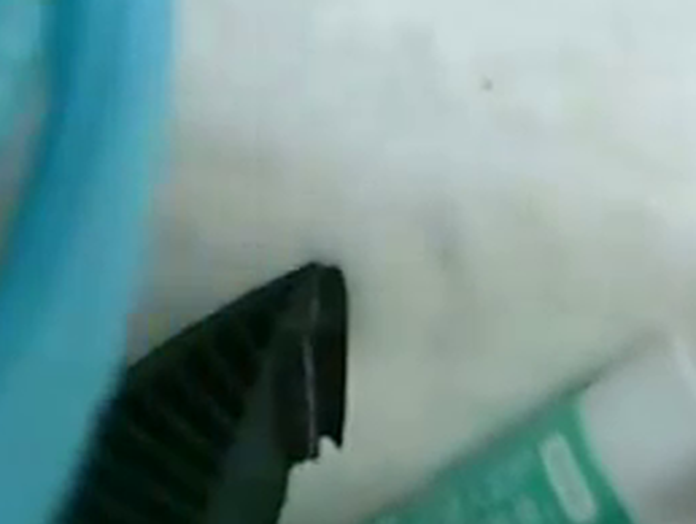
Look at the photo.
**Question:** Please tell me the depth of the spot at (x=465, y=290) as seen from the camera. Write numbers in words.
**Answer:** One hundred thirty millimetres.

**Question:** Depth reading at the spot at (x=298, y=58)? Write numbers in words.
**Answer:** One hundred sixteen millimetres.

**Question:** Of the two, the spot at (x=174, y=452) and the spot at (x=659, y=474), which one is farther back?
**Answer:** The spot at (x=659, y=474).

